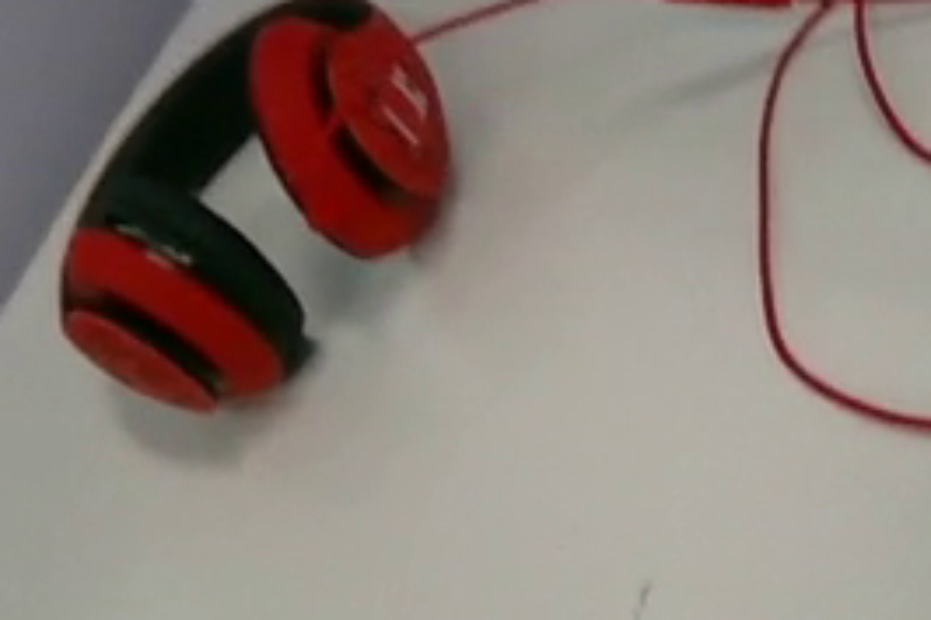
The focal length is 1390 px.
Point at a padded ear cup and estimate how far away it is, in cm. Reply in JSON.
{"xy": [348, 106], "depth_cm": 45.3}
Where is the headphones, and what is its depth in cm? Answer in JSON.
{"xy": [176, 306], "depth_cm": 46.2}
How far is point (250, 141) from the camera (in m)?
0.607
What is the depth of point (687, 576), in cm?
38.5
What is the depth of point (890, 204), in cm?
40.1
